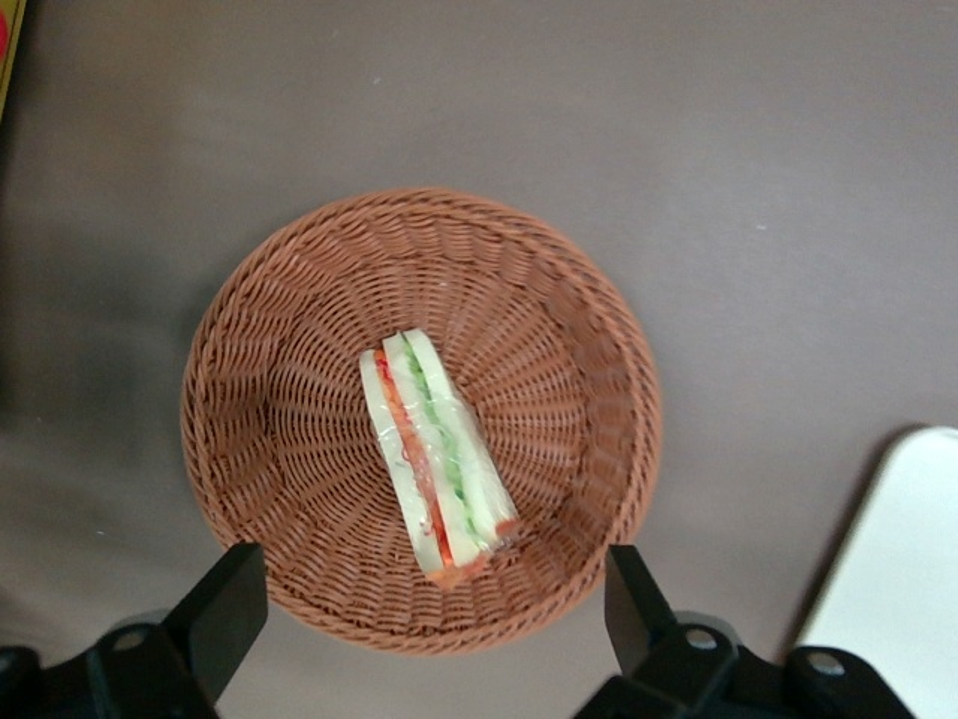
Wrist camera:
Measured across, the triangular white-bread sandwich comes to 54 millimeters.
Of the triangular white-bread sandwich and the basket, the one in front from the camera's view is the triangular white-bread sandwich.
